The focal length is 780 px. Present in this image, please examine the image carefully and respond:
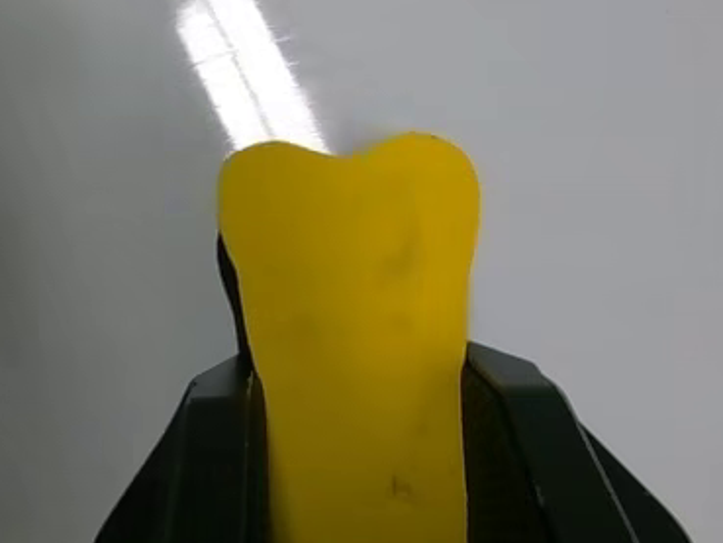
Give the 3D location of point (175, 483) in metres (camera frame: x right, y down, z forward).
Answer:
(-0.017, 0.019, 0.069)

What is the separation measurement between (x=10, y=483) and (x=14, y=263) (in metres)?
0.03

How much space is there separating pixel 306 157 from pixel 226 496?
4.4 cm

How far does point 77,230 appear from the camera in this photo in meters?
0.12

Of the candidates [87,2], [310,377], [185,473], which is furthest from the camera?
[87,2]

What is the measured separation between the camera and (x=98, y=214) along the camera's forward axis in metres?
0.12

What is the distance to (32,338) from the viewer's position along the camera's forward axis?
0.11 m

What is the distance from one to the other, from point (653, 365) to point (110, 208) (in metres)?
0.09

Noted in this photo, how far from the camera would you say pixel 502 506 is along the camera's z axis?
76 mm

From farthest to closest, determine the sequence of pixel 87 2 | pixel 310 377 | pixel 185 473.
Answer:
pixel 87 2
pixel 310 377
pixel 185 473

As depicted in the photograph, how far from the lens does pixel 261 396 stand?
8.9 cm

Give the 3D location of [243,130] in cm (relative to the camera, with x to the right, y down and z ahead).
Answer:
(-1.9, -2.2, 12.3)

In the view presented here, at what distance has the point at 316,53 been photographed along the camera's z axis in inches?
5.00

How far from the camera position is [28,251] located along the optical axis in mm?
114

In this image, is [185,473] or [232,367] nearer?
[185,473]

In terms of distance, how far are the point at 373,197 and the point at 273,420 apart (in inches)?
1.16

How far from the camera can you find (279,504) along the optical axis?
3.42 inches

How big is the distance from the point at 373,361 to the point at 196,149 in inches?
1.98

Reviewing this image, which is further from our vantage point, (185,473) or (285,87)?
(285,87)

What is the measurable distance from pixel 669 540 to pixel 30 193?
0.321ft

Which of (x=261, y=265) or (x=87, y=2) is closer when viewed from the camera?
(x=261, y=265)

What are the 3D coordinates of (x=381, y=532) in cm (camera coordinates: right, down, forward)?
(0.2, 3.0, 8.8)

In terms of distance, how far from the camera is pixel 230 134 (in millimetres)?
122
